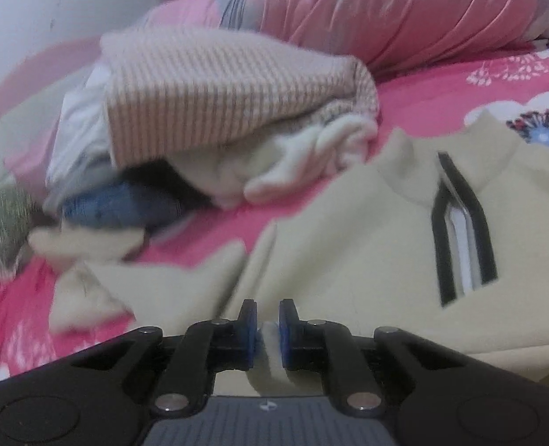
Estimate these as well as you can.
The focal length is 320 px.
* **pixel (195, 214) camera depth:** 48.0 cm
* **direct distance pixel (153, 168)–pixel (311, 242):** 30.1 cm
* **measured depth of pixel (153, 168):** 46.9 cm
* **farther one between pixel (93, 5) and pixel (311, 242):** Pixel (93, 5)
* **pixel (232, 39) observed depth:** 40.5 cm
